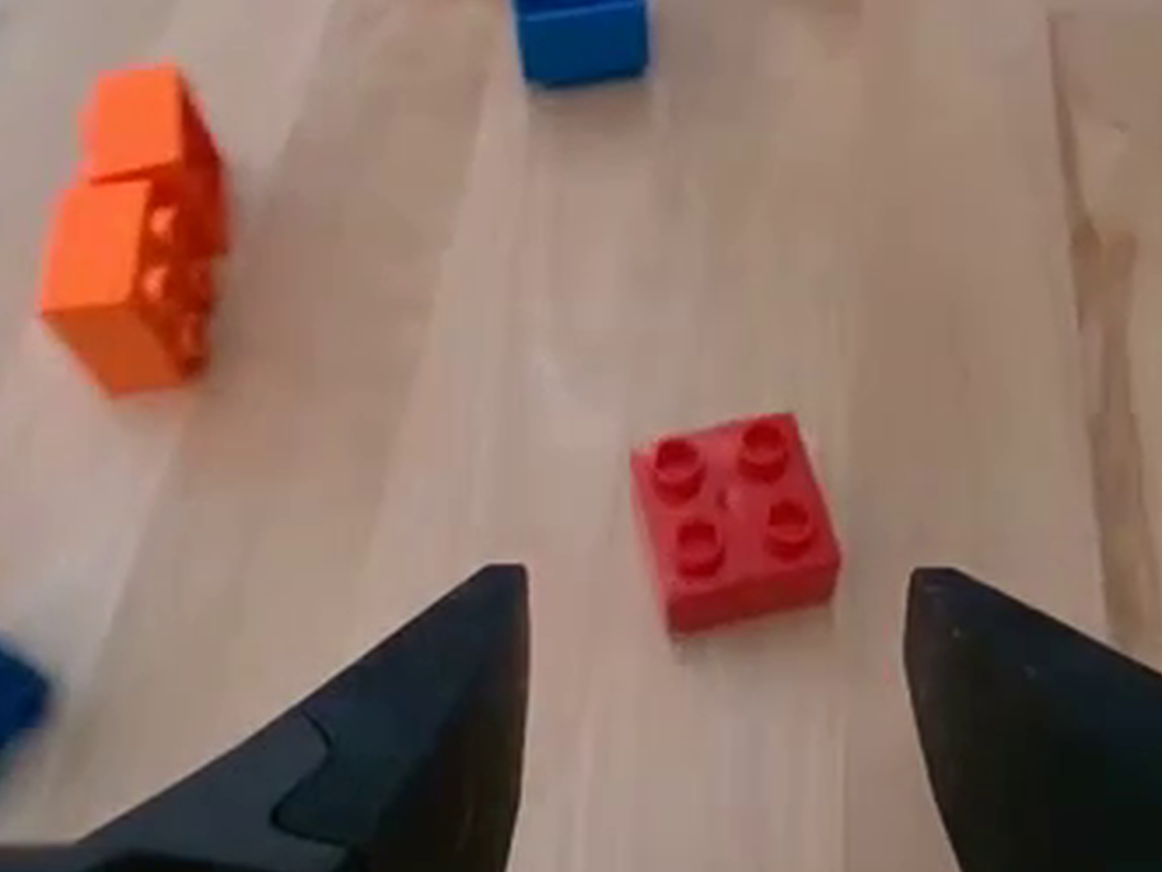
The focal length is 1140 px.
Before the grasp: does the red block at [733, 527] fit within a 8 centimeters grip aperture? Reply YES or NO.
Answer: YES
